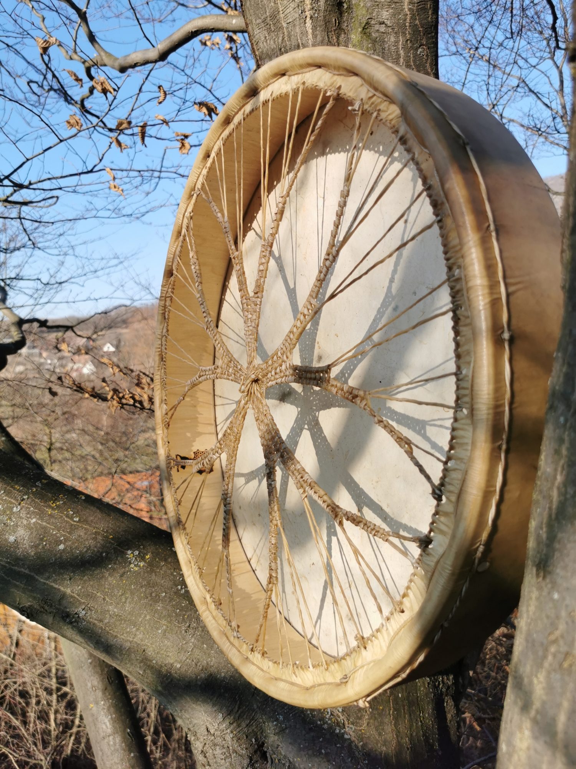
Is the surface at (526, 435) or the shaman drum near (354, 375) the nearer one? I'd say the surface at (526, 435).
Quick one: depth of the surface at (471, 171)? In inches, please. It's about 20.0 inches away.
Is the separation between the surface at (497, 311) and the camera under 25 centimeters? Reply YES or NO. NO
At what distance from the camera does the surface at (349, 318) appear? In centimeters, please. It's roughly 65.8 centimeters from the lens.
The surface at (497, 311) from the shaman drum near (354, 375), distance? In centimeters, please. roughly 18.0 centimeters
